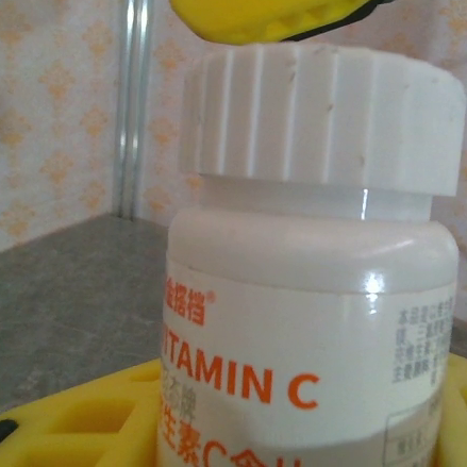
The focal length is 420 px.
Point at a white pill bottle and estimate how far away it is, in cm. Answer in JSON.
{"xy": [312, 269], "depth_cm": 4.9}
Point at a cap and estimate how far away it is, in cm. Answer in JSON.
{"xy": [302, 113], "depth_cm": 4.7}
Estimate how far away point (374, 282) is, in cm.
5.1
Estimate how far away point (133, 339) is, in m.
0.44
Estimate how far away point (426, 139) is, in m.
0.05
